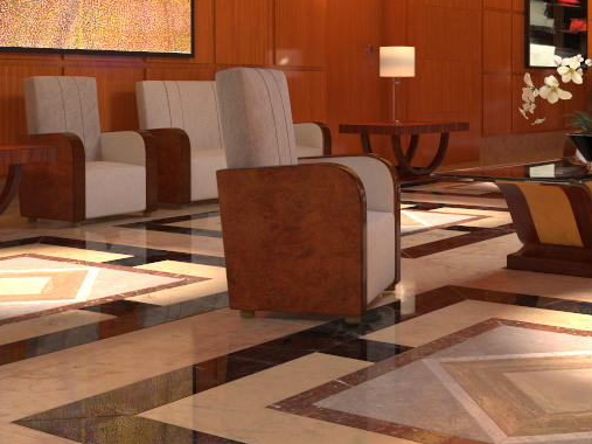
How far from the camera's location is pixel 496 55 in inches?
504

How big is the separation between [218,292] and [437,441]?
6.75ft

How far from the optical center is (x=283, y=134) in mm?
4270

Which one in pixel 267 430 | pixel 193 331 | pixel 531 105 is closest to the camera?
pixel 267 430

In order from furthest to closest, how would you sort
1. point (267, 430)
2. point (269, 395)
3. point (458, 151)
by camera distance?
point (458, 151) > point (269, 395) > point (267, 430)

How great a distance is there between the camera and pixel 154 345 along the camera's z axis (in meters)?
3.67

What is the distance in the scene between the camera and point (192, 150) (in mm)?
8167

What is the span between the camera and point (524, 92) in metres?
5.27

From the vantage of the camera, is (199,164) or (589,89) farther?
(589,89)

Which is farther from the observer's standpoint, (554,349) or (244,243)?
(244,243)

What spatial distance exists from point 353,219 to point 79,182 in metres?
3.25

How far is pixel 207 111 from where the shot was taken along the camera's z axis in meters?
8.32

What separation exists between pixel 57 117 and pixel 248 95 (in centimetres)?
332

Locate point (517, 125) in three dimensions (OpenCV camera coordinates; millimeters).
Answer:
(2911, -1254, 13388)

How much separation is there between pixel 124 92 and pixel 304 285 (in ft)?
14.9

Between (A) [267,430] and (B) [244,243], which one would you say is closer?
(A) [267,430]

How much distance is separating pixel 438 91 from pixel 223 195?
785 cm

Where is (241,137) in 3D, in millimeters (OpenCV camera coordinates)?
(-212, -328, 4020)

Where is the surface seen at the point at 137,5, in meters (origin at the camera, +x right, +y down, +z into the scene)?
(-1.24, -1.68, 8.03)

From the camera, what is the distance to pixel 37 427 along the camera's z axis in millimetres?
2838

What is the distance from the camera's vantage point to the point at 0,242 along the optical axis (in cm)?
613

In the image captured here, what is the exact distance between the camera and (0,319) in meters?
4.13

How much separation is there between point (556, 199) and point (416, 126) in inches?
186
